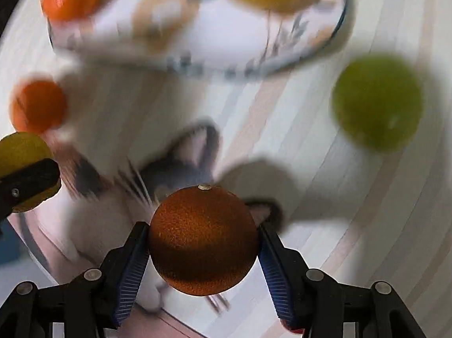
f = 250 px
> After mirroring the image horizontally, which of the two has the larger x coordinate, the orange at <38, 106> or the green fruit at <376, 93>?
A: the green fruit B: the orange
B
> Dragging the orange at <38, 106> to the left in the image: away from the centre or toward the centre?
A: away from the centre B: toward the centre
A
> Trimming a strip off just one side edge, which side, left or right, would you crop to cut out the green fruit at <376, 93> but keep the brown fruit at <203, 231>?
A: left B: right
B
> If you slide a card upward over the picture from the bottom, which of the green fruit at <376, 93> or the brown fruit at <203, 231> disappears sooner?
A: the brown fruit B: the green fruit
A
